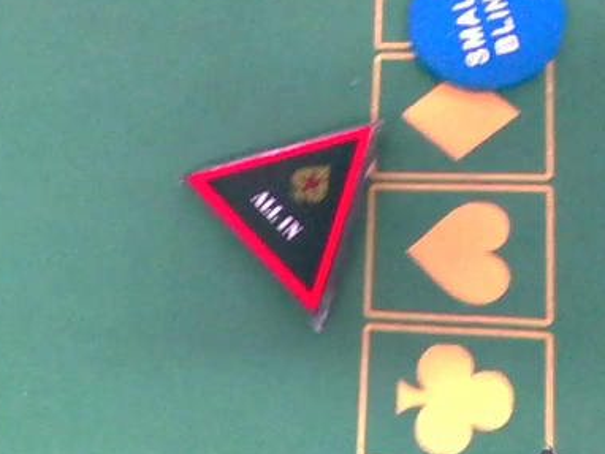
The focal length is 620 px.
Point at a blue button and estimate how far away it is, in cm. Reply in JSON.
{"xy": [488, 10], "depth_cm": 19.8}
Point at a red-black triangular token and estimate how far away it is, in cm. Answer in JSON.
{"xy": [284, 200], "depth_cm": 19.5}
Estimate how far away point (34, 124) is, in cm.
22.9
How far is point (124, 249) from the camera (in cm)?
21.4
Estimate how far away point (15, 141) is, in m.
0.229
